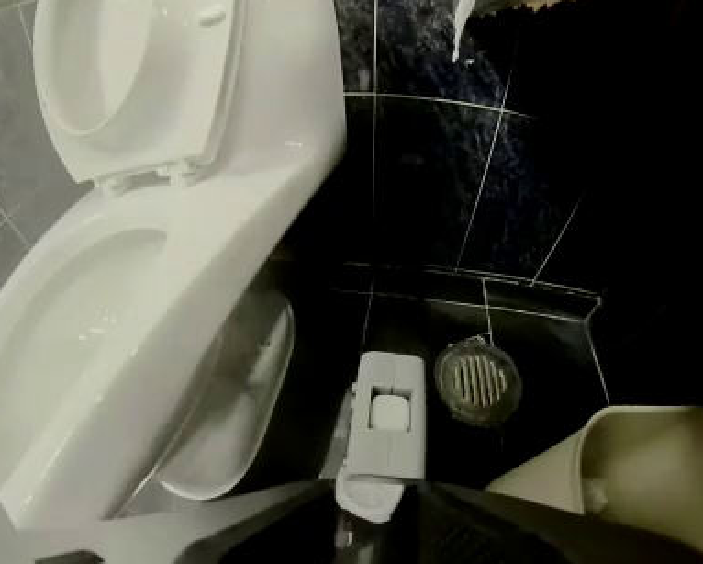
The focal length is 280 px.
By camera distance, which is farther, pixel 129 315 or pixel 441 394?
pixel 441 394

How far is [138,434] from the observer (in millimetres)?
150

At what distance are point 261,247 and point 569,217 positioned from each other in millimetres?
645

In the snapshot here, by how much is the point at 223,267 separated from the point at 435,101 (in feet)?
1.53

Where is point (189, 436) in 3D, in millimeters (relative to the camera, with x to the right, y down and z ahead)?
(-247, 217, 344)

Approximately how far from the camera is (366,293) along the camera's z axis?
699mm

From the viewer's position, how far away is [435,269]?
2.398 feet

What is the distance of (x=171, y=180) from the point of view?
0.32m

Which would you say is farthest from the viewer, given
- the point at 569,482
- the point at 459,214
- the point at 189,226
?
the point at 459,214

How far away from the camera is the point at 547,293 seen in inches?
26.40

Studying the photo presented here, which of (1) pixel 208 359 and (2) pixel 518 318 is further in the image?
(2) pixel 518 318

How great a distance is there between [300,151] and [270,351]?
15.32 inches

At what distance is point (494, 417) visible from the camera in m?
0.46

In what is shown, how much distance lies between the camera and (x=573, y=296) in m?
0.66

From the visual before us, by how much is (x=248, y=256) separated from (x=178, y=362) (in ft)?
0.37

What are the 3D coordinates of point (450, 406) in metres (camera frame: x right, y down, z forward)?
(0.193, 0.239, 0.481)

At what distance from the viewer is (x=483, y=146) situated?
0.49 metres

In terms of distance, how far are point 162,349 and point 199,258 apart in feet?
0.26

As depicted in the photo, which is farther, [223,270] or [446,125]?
[446,125]

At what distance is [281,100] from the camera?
32.1 cm

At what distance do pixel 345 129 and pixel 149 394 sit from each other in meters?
0.49

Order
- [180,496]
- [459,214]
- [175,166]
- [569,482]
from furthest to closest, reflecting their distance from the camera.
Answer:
[459,214] → [180,496] → [175,166] → [569,482]

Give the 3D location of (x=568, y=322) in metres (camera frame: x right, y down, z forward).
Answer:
(0.565, 0.084, 0.601)
